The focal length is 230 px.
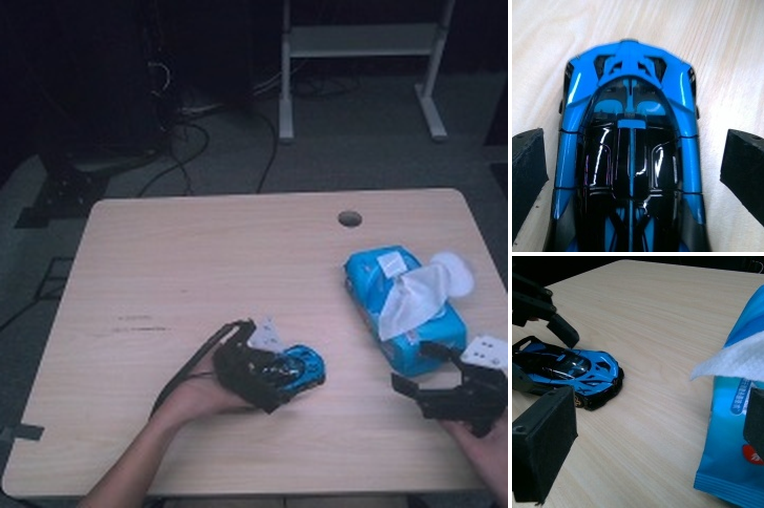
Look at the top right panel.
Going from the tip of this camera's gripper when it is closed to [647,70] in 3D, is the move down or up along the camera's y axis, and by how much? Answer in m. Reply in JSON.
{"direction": "up", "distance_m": 0.036}

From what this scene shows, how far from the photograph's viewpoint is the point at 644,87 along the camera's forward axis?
114mm

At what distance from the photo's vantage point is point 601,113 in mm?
104

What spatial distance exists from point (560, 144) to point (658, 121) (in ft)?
0.14

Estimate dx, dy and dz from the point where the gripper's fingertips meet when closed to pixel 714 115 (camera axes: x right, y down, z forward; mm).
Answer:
(47, -14, 25)

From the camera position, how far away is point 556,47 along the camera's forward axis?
0.480 ft

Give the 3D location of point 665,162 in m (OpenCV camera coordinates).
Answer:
(0.011, 0.015, 0.093)

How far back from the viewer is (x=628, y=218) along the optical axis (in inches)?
3.24

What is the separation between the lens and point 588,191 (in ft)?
0.28

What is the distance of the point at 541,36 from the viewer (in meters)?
0.15

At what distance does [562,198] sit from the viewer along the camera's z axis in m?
0.09

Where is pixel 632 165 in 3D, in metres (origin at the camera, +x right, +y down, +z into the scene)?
(-0.002, 0.015, 0.087)

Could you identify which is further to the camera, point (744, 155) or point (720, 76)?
point (720, 76)

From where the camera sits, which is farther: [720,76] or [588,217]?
[720,76]

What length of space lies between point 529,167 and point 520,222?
18 millimetres

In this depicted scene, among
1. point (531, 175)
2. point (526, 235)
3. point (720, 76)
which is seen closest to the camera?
point (531, 175)

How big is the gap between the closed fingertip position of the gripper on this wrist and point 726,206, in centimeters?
5.8

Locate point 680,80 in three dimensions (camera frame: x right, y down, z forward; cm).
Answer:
(2.1, -2.3, 11.7)

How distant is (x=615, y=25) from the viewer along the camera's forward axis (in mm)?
158

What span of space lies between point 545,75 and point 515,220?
9.6 cm

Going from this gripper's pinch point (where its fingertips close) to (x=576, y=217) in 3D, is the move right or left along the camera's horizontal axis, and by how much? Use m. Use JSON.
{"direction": "left", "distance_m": 0.021}

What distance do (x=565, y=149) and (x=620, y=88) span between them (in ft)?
0.13

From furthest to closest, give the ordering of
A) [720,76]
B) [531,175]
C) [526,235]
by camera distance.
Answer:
[720,76], [526,235], [531,175]

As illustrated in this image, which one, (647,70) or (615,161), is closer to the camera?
(615,161)

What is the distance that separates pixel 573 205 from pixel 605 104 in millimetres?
47

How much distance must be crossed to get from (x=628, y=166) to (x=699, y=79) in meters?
0.09

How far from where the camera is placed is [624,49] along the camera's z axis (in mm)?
127
